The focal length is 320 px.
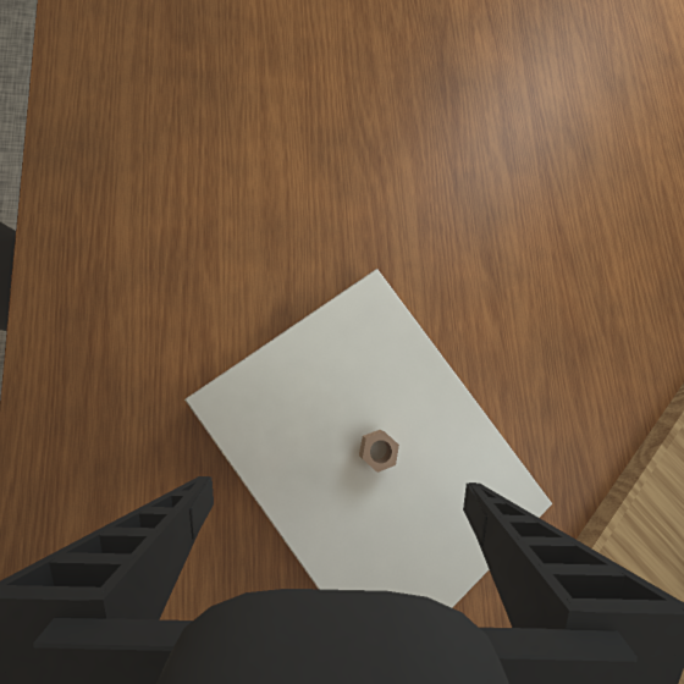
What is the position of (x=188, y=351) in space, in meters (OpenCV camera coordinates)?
(-0.095, 0.006, 0.200)

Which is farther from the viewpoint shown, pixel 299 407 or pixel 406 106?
pixel 406 106

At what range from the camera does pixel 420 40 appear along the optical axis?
0.869 feet

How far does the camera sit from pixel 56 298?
0.635 ft

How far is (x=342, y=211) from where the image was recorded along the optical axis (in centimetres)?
23.1

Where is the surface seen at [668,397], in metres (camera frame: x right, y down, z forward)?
(0.252, 0.043, 0.248)

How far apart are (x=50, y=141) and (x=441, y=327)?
0.285 m

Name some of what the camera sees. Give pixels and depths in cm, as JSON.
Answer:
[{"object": "nut", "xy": [389, 454], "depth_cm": 18.2}, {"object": "box", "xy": [320, 426], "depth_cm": 18.5}]

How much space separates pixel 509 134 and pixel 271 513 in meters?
0.328

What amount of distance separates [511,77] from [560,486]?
1.079 feet

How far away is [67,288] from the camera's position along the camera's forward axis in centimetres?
19.5

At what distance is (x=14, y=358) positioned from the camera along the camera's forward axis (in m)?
0.185

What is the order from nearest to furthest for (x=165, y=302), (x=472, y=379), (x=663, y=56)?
(x=165, y=302)
(x=472, y=379)
(x=663, y=56)

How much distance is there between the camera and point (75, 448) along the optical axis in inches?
7.20

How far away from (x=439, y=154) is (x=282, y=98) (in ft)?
0.409

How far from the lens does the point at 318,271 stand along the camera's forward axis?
0.221 meters

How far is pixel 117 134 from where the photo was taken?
0.704ft

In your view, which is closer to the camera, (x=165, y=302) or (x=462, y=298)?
(x=165, y=302)
